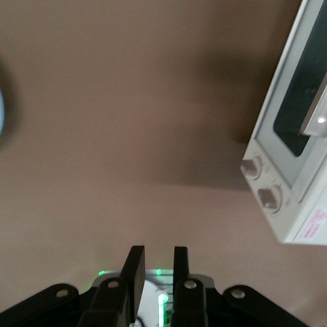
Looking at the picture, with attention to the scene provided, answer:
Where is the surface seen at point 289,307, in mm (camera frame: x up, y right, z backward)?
(-445, 388, -841)

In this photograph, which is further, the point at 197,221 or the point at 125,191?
the point at 197,221

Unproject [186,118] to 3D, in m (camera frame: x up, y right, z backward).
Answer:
(0.073, 0.037, -0.458)

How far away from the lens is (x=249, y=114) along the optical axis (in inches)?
18.28

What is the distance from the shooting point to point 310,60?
1.146ft

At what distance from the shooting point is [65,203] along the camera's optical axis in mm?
532

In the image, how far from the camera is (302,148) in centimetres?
32.0

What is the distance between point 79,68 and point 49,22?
0.07 meters

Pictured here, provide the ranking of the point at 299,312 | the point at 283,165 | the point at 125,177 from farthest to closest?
the point at 299,312 > the point at 125,177 > the point at 283,165

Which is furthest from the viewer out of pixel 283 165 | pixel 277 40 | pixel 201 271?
pixel 201 271

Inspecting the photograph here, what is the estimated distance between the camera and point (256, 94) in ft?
1.46

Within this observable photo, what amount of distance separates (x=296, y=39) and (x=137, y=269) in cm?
38.7

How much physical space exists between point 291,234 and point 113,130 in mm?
300

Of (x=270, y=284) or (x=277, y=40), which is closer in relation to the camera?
(x=277, y=40)

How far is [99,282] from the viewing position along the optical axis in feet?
0.38

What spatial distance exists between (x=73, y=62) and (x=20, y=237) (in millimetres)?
368

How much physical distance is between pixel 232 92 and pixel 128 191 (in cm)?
25.6

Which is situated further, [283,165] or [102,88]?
[102,88]

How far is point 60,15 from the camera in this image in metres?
0.36

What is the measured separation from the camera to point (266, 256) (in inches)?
26.97

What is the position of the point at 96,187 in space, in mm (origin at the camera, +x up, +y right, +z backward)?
(-43, -120, -517)

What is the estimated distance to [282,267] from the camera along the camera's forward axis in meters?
0.72

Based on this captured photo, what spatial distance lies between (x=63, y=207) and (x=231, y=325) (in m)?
0.49
